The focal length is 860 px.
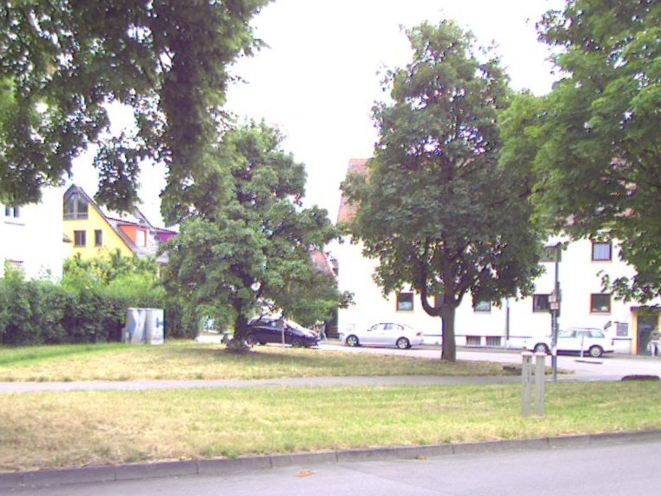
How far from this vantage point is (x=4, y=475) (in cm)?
770

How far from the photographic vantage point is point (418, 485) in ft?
29.3

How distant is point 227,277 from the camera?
93.6ft

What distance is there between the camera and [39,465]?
796cm

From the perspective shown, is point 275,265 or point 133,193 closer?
point 133,193

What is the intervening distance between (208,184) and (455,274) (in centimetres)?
2632

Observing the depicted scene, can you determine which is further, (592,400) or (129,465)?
(592,400)

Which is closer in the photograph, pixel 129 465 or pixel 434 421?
pixel 129 465

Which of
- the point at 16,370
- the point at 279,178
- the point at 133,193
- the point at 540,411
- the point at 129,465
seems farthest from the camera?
the point at 279,178

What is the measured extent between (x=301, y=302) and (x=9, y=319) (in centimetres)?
992

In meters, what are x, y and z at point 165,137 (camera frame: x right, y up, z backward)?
(-1.90, 1.22, -9.77)

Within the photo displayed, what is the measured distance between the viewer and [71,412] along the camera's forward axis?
11.2 metres

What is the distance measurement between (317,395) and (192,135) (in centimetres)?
874

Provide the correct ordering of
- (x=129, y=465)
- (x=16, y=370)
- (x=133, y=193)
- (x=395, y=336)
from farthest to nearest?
(x=395, y=336), (x=16, y=370), (x=133, y=193), (x=129, y=465)

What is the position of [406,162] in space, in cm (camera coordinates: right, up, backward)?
(275, 307, -3399)

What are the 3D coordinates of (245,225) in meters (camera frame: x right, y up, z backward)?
(-2.79, 0.70, -27.70)

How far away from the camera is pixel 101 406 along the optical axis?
486 inches

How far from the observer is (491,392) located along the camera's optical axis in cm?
1946

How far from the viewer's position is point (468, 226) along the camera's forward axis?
94.6 ft

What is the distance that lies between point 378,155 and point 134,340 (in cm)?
1054

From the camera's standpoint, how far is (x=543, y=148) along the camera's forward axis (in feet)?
71.8

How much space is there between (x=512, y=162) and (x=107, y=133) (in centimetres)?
1538

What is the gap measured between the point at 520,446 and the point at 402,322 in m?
35.7
